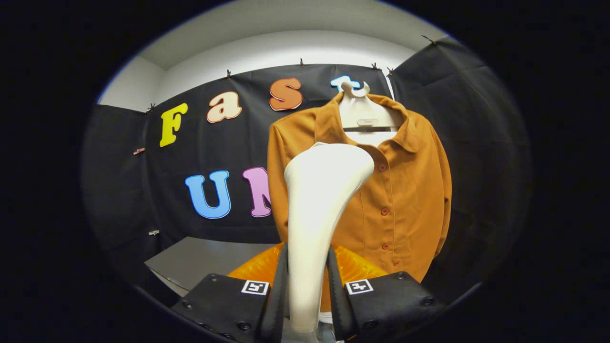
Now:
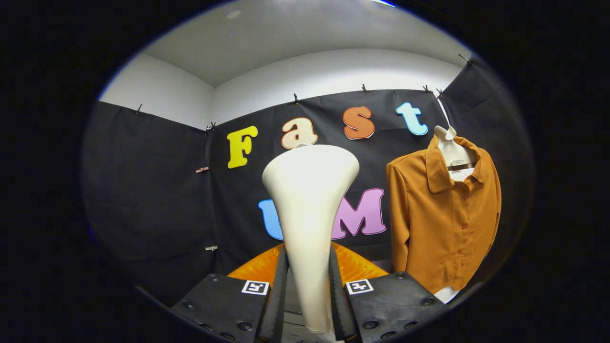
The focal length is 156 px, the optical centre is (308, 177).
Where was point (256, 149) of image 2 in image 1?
[184, 126]
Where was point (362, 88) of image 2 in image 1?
[299, 62]
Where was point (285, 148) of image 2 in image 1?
[209, 123]
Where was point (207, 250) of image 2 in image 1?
[150, 234]
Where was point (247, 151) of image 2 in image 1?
[176, 128]
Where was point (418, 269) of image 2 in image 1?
hidden
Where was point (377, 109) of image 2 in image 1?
[309, 81]
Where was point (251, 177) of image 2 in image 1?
[180, 155]
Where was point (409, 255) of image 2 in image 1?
hidden
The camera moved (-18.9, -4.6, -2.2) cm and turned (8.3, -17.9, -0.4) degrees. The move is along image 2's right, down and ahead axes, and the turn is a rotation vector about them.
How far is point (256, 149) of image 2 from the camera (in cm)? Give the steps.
Same point in image 1: (184, 126)
Lens distortion: too large to triangulate
Estimated depth: about 101.5 cm
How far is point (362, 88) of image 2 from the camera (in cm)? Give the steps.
Same point in image 1: (299, 62)
Lens distortion: too large to triangulate
Estimated depth: about 93.4 cm
